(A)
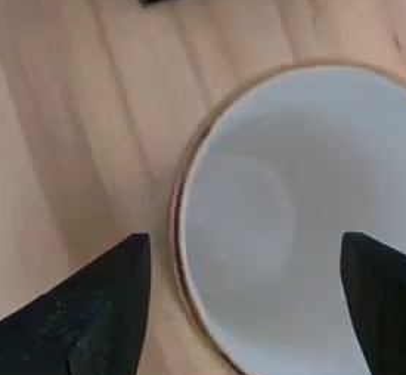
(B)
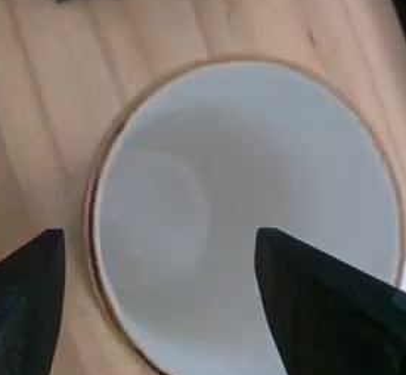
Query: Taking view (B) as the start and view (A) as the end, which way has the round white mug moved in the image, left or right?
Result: Right.
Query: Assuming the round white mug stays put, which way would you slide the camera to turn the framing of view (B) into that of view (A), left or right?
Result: Left.
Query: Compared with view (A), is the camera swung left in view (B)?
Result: No.
